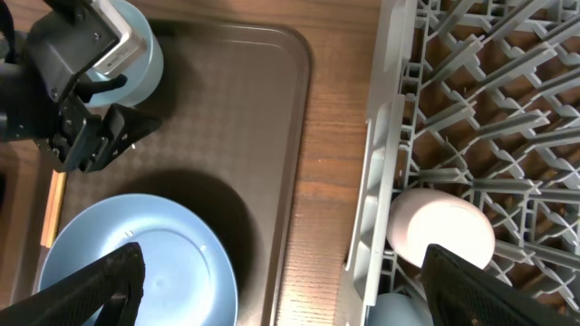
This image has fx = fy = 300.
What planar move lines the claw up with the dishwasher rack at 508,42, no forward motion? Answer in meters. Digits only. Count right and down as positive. 0.230, -0.058
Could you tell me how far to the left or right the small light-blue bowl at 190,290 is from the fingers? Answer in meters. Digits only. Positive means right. -0.107
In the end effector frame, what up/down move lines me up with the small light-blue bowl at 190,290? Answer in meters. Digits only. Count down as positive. 0.191
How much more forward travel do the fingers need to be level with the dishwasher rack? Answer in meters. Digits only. 0.259
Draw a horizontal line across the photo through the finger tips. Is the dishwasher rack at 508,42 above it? yes
